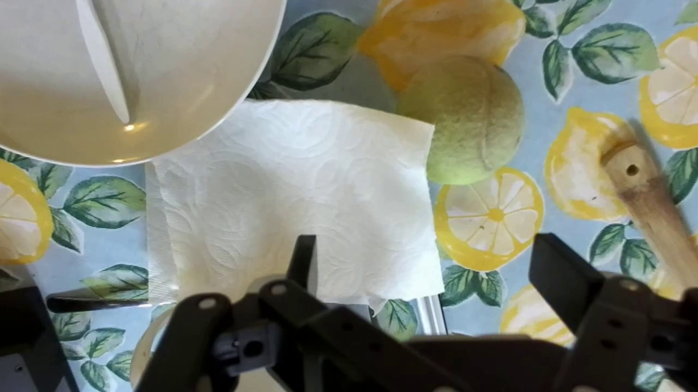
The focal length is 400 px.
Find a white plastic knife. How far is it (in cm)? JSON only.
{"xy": [104, 62], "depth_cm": 22.2}
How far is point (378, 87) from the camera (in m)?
0.239
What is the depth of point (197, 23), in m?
0.218
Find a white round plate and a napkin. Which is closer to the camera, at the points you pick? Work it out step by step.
White round plate: at (185, 93), depth ≈ 22.5 cm
Napkin: at (300, 202), depth ≈ 26.1 cm
Comparison: 22.5 < 26.1
Closer: white round plate
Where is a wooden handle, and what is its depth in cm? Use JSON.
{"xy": [654, 207], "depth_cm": 25.9}
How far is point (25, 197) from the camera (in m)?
0.259
